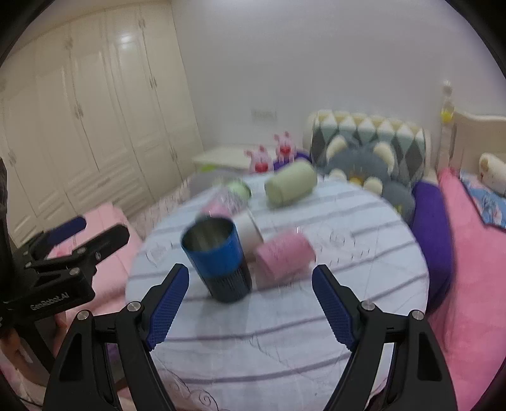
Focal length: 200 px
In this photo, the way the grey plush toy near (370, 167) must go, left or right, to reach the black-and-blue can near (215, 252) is left.
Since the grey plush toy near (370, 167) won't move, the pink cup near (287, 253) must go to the right in the image to meet it.
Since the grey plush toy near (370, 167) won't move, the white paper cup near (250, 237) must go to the right in the image to meet it.
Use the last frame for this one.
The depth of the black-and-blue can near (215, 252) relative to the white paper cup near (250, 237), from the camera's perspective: closer.
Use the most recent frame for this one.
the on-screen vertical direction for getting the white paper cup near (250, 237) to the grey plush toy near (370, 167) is up
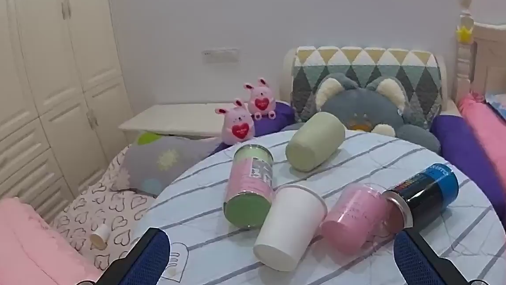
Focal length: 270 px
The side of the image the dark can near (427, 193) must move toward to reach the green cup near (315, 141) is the left.
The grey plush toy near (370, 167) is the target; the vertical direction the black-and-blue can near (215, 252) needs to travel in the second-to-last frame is up.
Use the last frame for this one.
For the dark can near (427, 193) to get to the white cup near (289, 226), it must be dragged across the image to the left.
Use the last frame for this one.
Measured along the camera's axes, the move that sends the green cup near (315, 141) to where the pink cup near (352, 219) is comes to 2 centimetres to the right, 9 centimetres down and 17 centimetres back.
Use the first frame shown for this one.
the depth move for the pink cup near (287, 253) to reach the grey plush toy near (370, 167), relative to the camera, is farther
